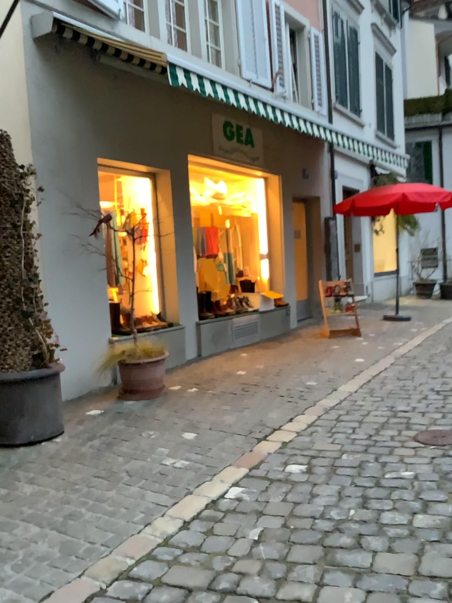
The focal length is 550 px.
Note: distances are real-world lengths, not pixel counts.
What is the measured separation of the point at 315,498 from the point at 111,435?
5.54 ft

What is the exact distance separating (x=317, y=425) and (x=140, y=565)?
6.39ft

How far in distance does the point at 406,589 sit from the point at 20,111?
13.9ft

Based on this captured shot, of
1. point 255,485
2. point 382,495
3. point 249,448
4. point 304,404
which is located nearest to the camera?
point 382,495

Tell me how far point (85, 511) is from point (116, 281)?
7.59 feet

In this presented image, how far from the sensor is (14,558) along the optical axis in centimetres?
247

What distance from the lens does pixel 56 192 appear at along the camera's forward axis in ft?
15.4

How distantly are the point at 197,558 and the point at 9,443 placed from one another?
78.4 inches

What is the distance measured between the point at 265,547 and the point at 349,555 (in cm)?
36

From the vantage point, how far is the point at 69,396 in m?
4.99

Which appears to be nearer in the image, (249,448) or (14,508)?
(14,508)

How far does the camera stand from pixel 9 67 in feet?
14.3

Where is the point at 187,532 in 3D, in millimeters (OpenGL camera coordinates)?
(-183, -1088, -2618)

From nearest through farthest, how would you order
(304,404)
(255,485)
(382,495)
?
(382,495)
(255,485)
(304,404)

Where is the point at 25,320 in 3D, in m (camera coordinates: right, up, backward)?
(-1.41, -0.13, -3.90)

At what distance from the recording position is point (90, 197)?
4.86m

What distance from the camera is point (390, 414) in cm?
406

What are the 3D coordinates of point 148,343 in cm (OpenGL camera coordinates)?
(-69, -38, -491)

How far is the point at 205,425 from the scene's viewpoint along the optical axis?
407 centimetres

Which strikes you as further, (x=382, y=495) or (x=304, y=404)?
(x=304, y=404)

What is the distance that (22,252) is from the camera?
3.88 metres

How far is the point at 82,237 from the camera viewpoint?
486 cm
